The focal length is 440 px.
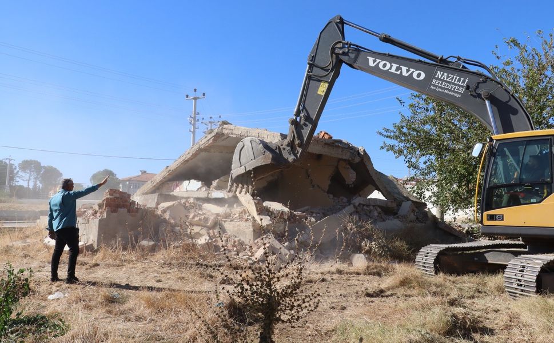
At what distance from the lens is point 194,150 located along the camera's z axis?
509 inches

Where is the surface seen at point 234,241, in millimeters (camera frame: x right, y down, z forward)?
(-849, 1405, 8820)

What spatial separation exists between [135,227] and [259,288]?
645 cm

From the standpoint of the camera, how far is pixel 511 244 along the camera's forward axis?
8.18 metres

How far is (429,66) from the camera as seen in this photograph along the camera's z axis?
743 cm

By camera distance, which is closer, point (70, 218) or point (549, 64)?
point (70, 218)

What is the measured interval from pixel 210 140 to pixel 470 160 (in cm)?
682

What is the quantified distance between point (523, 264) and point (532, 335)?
6.90 feet

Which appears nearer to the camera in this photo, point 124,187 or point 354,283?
point 354,283

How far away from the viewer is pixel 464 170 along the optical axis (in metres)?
10.5

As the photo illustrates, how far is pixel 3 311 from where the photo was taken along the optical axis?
348 cm

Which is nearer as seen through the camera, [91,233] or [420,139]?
[91,233]

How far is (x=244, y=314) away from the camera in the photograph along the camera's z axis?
4.45 metres

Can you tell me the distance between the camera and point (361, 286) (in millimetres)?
6648

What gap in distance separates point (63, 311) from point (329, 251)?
5.54m

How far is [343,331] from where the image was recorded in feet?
13.5

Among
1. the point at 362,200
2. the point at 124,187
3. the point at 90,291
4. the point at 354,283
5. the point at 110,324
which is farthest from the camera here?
the point at 124,187

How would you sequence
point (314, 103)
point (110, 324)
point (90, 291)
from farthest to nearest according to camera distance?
point (314, 103) → point (90, 291) → point (110, 324)

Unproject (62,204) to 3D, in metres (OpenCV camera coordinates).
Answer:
(-3.03, 0.46, 6.22)

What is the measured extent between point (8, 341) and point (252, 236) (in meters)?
5.57

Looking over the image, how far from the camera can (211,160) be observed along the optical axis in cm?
1412

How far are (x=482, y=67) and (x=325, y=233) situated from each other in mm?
4313

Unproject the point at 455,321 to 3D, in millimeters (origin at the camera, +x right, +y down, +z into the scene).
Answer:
(1758, 1475, 4320)
